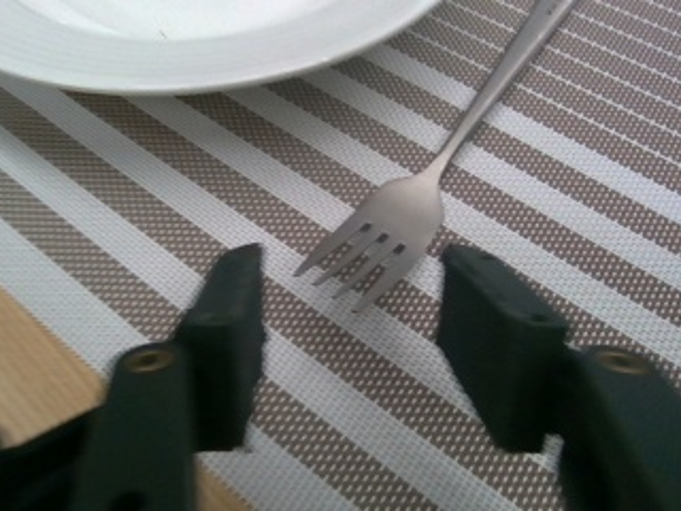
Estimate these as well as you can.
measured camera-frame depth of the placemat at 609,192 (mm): 155
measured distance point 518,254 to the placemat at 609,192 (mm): 41
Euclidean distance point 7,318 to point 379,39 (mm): 129
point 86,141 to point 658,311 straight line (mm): 186
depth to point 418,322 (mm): 132
